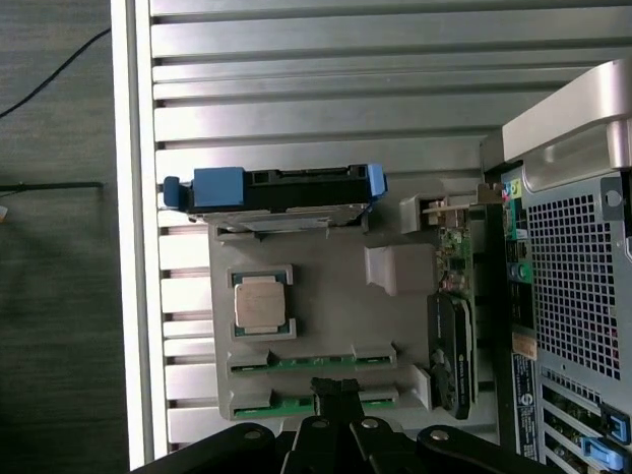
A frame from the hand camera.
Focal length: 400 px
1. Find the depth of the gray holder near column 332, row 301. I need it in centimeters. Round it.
Roughly 36 cm.
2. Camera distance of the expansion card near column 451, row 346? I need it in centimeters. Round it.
Close to 29 cm.
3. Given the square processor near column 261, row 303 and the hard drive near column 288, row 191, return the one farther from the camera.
The farther one is the square processor.
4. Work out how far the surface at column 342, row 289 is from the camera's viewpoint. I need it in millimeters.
362 mm.
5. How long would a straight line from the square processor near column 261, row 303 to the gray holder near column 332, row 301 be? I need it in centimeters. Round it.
~6 cm
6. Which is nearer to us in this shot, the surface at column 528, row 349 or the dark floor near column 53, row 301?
Closer: the surface at column 528, row 349
